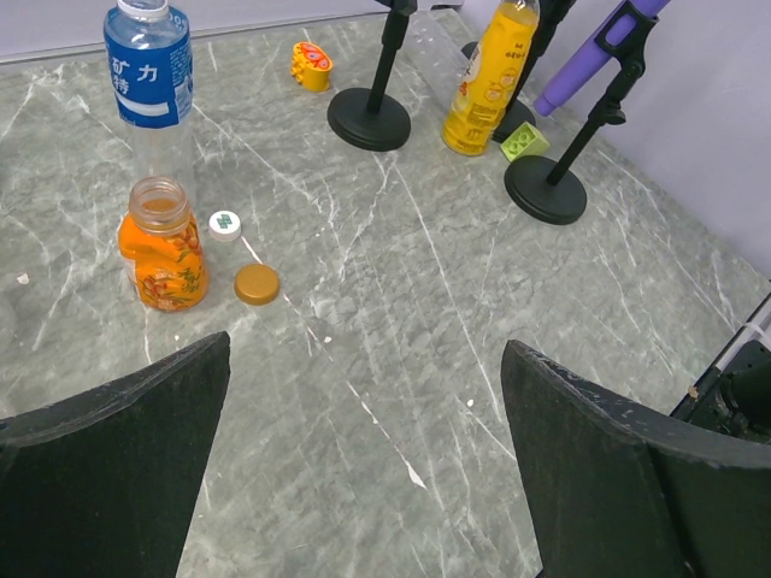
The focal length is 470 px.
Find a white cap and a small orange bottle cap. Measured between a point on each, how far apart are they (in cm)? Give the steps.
White cap: pixel (223, 223), depth: about 45.7 cm
Small orange bottle cap: pixel (255, 285), depth: about 42.8 cm
Offset across the image: about 7.3 cm
Depth offset = 45.7 - 42.8 = 2.9 cm
Total distance = sqrt(offset across the image^2 + depth offset^2) = sqrt(7.3^2 + 2.9^2) = 7.9 cm
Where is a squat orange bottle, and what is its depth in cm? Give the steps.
Position in the image: (159, 241)
Edges: (120, 253), (198, 236)
Apparent size = sqrt((198 - 120)^2 + (253 - 236)^2) = 80 px
Physical size: about 5.8 cm
Depth = focal length * physical size / apparent size = 470 * 5.8 / 80 = 34.1 cm
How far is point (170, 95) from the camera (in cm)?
34.8
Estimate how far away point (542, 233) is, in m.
0.585
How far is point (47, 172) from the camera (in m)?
0.450
